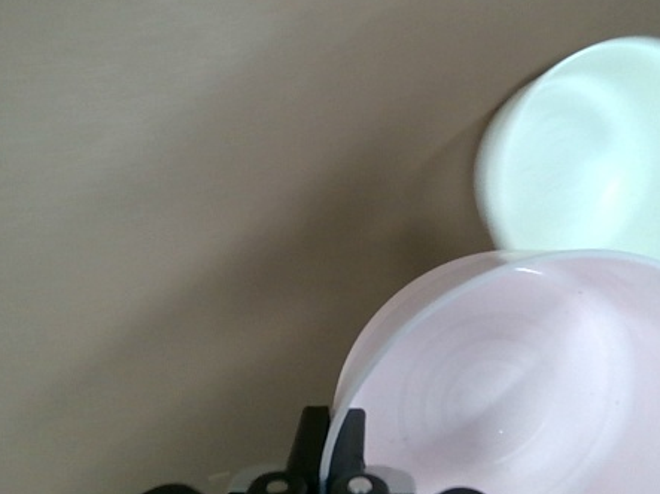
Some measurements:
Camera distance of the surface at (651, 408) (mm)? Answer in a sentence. The depth is 176 millimeters.
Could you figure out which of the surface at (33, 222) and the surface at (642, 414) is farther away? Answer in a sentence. The surface at (33, 222) lies farther out.
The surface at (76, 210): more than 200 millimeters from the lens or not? yes
